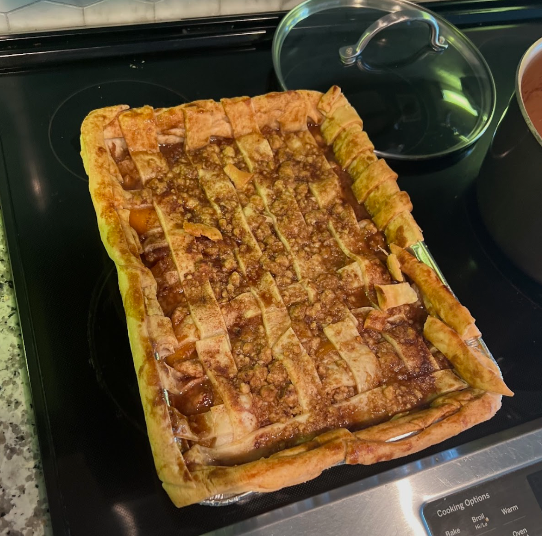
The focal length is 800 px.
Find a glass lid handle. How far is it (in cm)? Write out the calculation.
Position in the image: (390, 21)
Edges: (339, 49), (436, 21)
Span in pixels = √((436 − 339)² + (49 − 21)²) = 101 px
True span ≈ 10.9 cm
Distance from the camera = focal length × true span / span in pixels = 800 × 10.9 / 101 = 86.3 cm
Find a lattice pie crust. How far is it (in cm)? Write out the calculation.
Position in the image: (276, 294)
Edges: (149, 109), (387, 457)
Span in pixels = √((387 − 149)² + (457 − 109)²) = 422 px
True span ≈ 34.9 cm
Distance from the camera = focal length × true span / span in pixels = 800 × 34.9 / 422 = 66.2 cm
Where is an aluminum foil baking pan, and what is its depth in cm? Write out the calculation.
Position in the image: (475, 342)
Edges: (204, 505), (451, 290)
Span in pixels = √((451 − 204)² + (505 − 290)²) = 327 px
True span ≈ 27.3 cm
Distance from the camera = focal length × true span / span in pixels = 800 × 27.3 / 327 = 66.8 cm
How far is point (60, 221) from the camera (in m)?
0.74
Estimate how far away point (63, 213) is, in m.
0.74
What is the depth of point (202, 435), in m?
0.60
